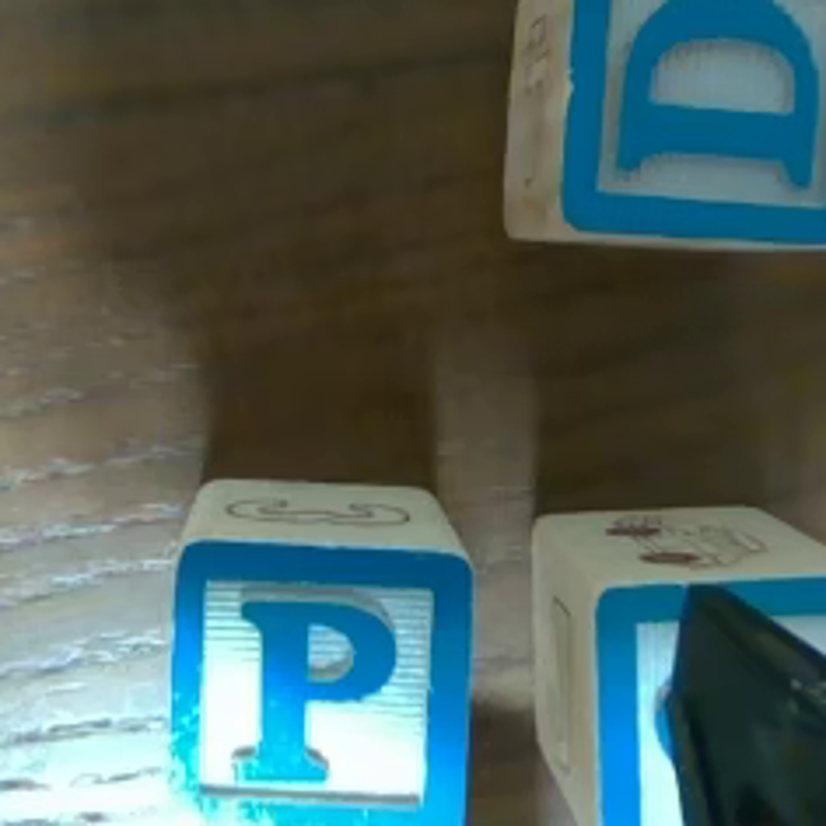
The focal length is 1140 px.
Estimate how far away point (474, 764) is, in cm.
14.4
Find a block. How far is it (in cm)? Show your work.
Position in the image: (320, 670)
Endpoints: (172, 655), (470, 668)
Size in pixels = sqrt((470 - 172)^2 + (668 - 655)^2) = 298 px
Physical size ≈ 3.0 cm
Depth = focal length * physical size / size in pixels = 1140 * 3.0 / 298 = 11.5 cm
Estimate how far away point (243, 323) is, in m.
0.14
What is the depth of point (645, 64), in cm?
11.0
